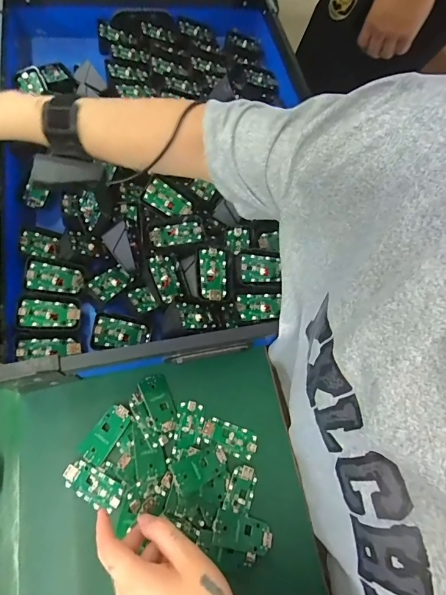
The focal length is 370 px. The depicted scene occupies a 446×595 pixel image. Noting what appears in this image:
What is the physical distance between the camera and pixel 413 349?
232 millimetres

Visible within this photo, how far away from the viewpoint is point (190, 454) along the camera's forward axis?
0.413m

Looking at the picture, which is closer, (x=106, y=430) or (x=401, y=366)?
(x=401, y=366)

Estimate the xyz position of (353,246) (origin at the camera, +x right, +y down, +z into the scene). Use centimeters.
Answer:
(9.7, -3.9, 27.8)

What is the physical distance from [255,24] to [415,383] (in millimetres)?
702

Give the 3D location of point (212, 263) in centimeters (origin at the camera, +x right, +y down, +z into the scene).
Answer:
(-1.4, -4.1, 43.5)

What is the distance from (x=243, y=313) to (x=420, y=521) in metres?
0.238

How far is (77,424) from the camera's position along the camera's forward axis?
43.4cm

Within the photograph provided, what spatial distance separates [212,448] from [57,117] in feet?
1.259

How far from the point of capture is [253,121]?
1.022ft

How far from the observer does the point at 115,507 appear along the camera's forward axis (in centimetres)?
39.0

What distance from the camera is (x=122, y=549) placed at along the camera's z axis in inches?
12.01

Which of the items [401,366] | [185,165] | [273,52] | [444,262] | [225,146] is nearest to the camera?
[444,262]

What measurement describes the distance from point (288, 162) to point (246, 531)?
0.370 m

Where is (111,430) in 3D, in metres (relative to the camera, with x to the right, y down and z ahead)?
(-0.125, 0.147, 0.412)

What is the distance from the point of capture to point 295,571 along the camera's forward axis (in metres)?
0.458

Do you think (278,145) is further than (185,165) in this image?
No

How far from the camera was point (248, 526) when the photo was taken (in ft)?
1.321

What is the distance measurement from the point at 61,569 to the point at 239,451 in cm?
21.6

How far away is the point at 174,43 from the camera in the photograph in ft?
2.063

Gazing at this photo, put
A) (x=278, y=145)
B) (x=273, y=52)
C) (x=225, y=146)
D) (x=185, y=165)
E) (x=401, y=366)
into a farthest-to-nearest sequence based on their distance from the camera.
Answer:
(x=273, y=52)
(x=185, y=165)
(x=225, y=146)
(x=278, y=145)
(x=401, y=366)

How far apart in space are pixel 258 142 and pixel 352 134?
0.083 m
